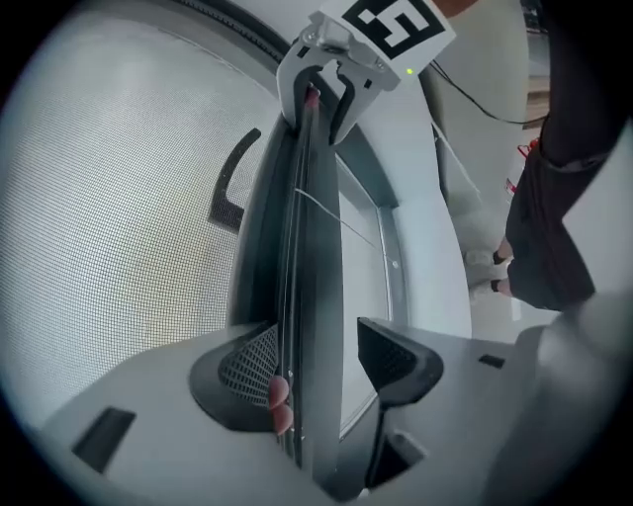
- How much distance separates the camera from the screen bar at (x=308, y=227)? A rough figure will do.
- around 12 cm
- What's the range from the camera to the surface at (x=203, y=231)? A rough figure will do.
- around 14 cm
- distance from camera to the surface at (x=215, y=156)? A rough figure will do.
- around 15 cm
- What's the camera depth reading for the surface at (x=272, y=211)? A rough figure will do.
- around 11 cm
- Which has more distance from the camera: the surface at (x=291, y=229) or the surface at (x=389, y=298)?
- the surface at (x=389, y=298)
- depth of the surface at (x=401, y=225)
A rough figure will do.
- around 77 cm
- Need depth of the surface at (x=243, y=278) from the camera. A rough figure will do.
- around 9 cm
